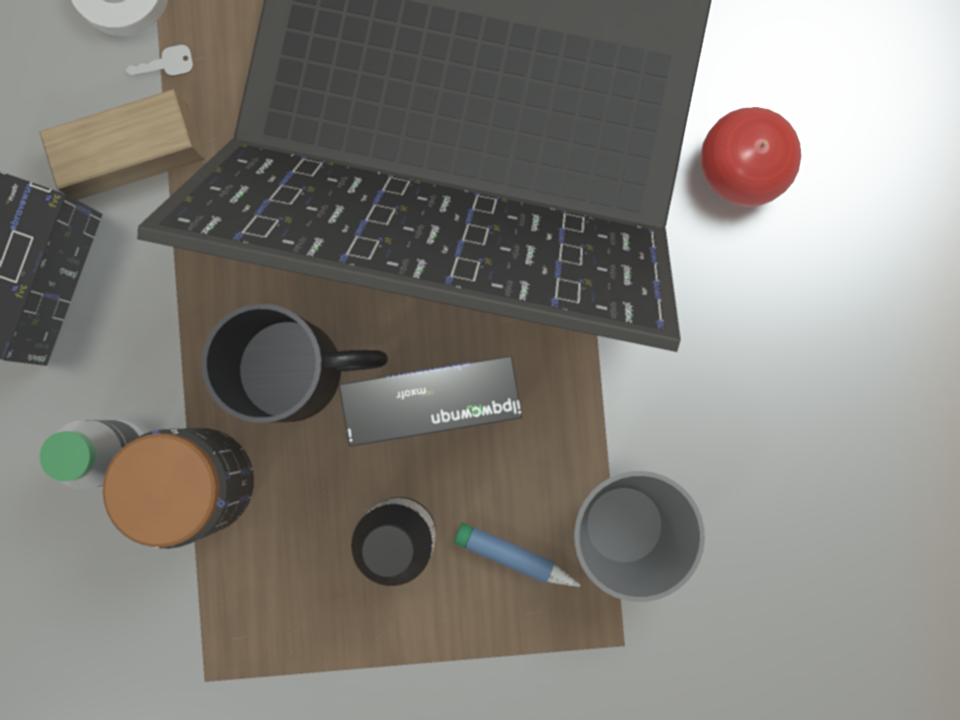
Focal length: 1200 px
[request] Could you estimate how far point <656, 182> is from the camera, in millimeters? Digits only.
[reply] 823
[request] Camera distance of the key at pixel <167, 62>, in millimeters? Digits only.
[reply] 836
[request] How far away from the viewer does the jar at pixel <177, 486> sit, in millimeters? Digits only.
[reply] 708
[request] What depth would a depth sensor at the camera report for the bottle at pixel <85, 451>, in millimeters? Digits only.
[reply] 719
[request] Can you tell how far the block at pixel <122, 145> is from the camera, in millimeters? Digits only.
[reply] 793
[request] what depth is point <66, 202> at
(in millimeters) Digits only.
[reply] 764
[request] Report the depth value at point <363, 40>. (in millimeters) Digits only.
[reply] 827
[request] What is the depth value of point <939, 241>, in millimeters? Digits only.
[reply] 835
